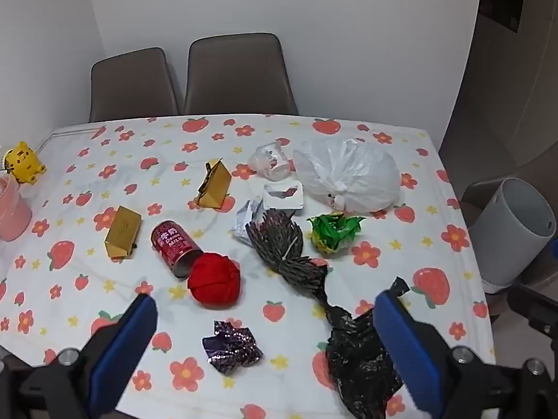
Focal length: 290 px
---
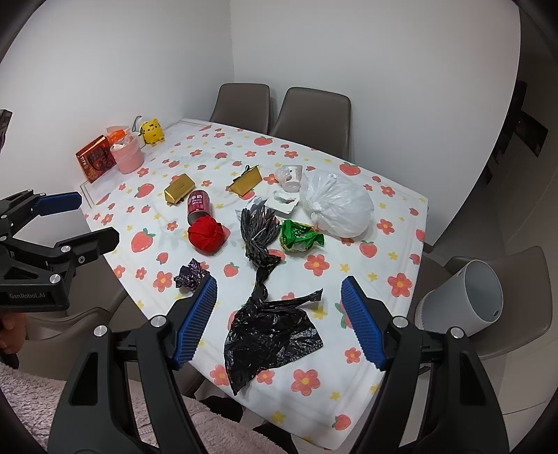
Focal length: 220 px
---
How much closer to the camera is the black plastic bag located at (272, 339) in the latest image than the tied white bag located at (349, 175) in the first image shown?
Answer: 15.4 centimetres.
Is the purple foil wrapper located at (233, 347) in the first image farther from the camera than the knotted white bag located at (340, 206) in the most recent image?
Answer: No.
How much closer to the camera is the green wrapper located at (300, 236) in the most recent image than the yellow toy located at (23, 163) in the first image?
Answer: 21.8 centimetres.
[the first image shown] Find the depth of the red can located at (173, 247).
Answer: About 45.2 centimetres.
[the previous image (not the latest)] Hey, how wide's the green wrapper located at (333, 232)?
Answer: About 7.8 centimetres.
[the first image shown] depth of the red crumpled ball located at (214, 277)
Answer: About 41.4 centimetres.
